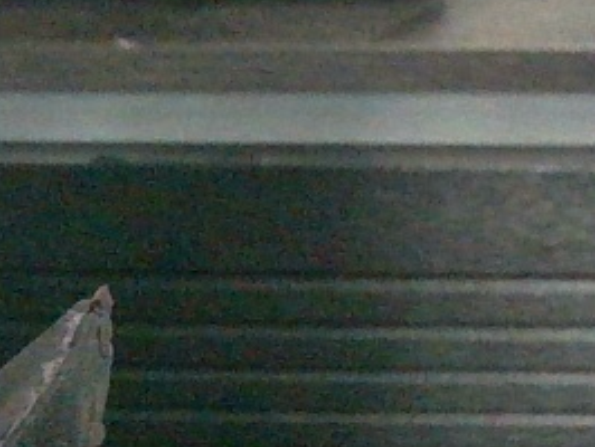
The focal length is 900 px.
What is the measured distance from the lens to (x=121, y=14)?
0.299 metres

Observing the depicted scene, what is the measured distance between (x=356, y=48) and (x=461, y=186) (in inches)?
2.35

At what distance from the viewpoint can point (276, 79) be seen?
280 millimetres

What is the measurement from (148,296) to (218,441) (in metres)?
0.075

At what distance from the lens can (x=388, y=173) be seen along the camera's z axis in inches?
11.60

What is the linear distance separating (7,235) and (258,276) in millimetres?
85

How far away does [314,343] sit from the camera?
13.17 inches

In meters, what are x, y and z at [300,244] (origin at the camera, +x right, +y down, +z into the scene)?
(0.002, 0.007, 0.310)

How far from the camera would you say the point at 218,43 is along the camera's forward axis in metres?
0.280

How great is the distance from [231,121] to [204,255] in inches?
2.02

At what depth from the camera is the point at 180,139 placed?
0.975 feet

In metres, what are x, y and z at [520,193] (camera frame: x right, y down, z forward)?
(0.074, -0.010, 0.296)

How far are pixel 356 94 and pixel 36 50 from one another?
0.328ft

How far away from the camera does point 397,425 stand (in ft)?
1.169

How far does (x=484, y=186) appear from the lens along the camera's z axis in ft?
0.970

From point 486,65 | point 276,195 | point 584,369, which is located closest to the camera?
point 486,65

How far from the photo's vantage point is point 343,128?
288 mm

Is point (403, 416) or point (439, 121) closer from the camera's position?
point (439, 121)

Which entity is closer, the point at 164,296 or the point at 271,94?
the point at 271,94

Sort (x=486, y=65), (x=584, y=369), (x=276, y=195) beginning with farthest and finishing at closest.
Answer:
(x=584, y=369)
(x=276, y=195)
(x=486, y=65)

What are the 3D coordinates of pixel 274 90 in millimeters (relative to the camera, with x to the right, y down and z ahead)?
(-7, -42, 282)

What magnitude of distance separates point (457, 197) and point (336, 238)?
43 mm

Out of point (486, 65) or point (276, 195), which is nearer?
point (486, 65)
